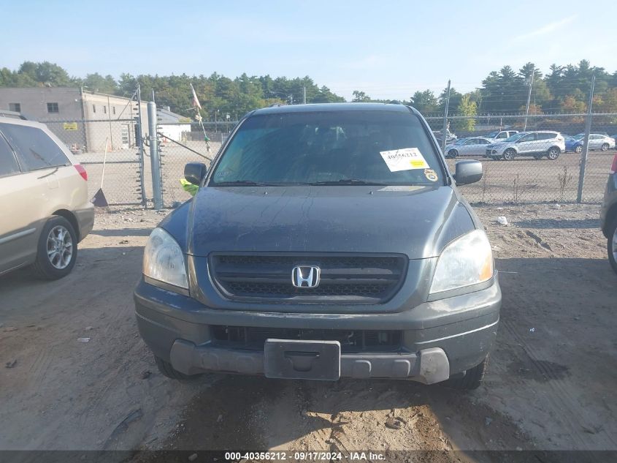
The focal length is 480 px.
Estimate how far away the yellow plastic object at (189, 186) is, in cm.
683.2
